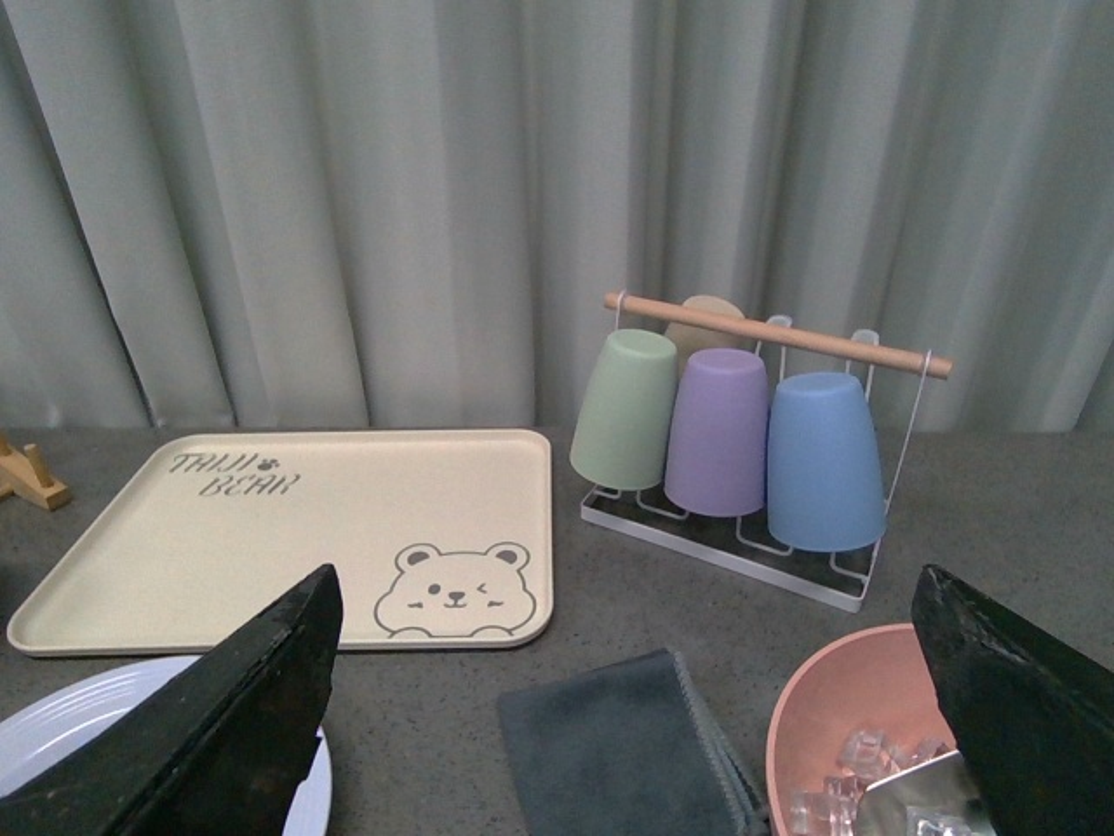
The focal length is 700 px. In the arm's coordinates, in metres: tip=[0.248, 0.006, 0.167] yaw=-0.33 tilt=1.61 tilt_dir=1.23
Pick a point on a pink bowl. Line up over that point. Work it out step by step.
Pink bowl: at (836, 734)
Spot straight below the gripper: below the picture
Gap right in the picture ~ 0.132 m
Gap up in the picture ~ 0.167 m
Picture right, in the arm's axes = (cos(yaw), sin(yaw)) = (cos(-0.33), sin(-0.33)) = (0.946, -0.324)
Picture up, in the arm's axes = (-sin(yaw), cos(yaw)) = (0.324, 0.946)
Move = gap right * picture right + gap up * picture up = 0.132 * (0.946, -0.324) + 0.167 * (0.324, 0.946) = (0.179, 0.115) m
New position = tip + move = (0.248, 0.006) + (0.179, 0.115) = (0.427, 0.121) m
Length of the move = sqrt(0.179**2 + 0.115**2) = 0.213 m
Lined up to begin with (within 0.02 m)? 0.213 >= 0.02, so no
